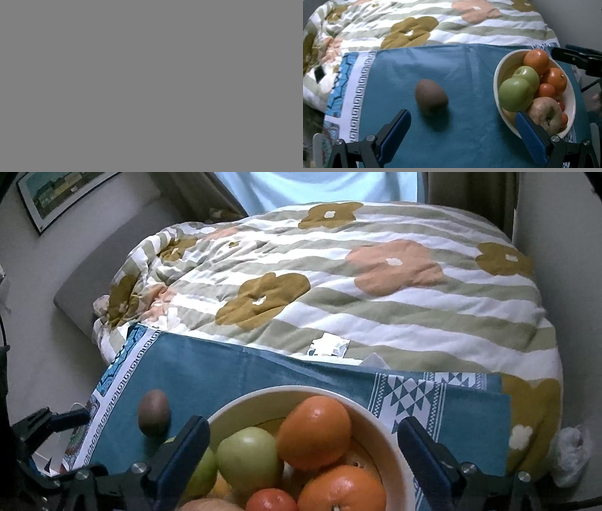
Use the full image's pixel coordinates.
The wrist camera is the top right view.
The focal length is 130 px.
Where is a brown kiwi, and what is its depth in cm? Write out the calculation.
Position in the image: (431, 97)
Edge pixels: (423, 78), (437, 114)
Size in the image = sqrt((437 - 423)^2 + (114 - 78)^2) = 39 px
Actual size: about 6.2 cm
Distance from the camera = focal length * actual size / size in the image = 130 * 6.2 / 39 = 20.7 cm
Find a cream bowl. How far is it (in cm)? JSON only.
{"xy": [496, 80], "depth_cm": 21.2}
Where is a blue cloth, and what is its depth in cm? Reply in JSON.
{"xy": [464, 156], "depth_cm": 17.5}
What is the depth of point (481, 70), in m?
0.259
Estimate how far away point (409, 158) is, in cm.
16.5
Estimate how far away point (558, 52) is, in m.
0.142
